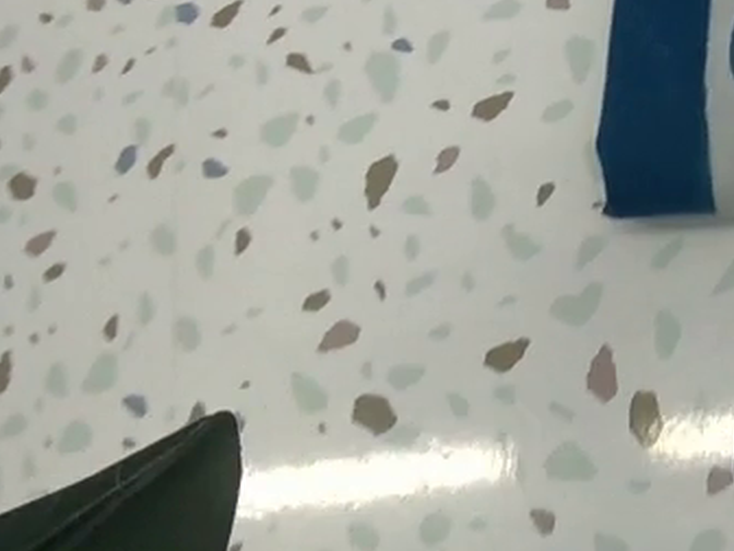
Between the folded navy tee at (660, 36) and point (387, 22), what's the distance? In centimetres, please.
14.4 centimetres
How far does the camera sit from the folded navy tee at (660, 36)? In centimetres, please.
29.7 centimetres
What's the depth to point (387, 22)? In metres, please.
0.403 metres
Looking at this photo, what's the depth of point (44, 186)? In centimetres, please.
48.4 centimetres
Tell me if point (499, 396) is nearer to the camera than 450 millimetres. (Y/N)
Y
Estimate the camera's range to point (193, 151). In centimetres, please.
44.0 centimetres
